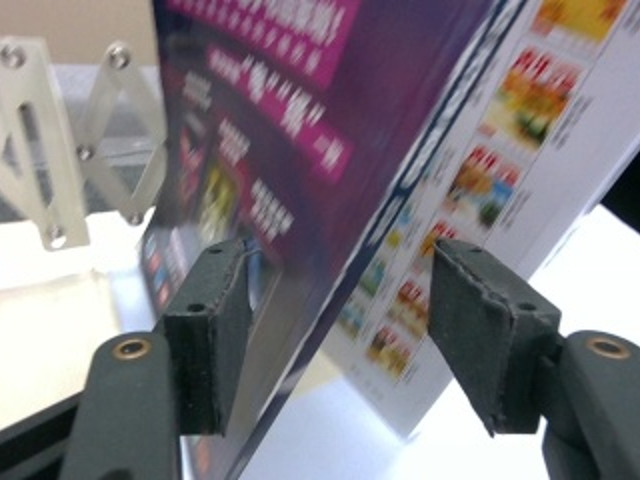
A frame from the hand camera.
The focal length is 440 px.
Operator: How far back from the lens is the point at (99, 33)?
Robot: 125.4 centimetres.
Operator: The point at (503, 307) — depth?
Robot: 7.5 centimetres.
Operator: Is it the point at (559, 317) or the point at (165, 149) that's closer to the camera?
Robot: The point at (559, 317).
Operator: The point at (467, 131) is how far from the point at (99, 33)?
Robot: 141.9 centimetres.
